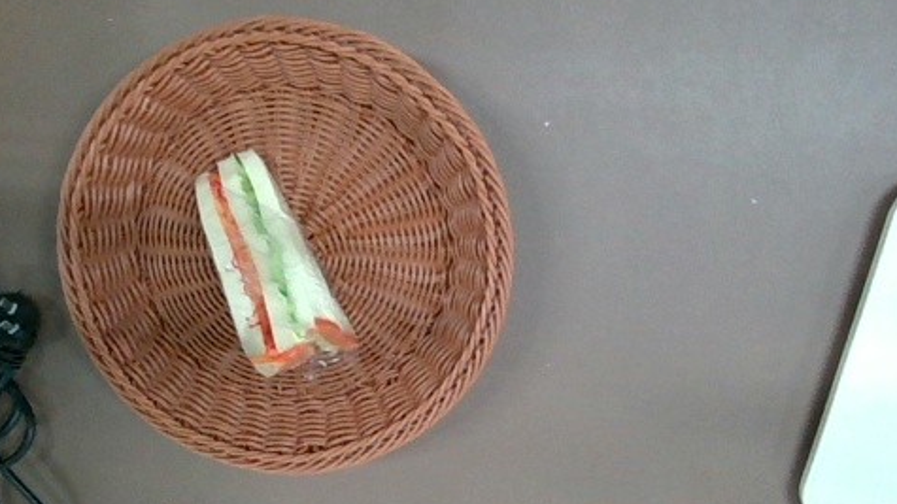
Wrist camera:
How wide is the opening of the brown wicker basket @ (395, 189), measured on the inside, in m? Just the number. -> 0.275
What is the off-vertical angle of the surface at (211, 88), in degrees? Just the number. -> 29
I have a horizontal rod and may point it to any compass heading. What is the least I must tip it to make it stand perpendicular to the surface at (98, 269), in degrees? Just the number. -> 28
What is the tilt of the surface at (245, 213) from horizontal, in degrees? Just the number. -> 42
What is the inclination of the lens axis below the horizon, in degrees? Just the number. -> 81
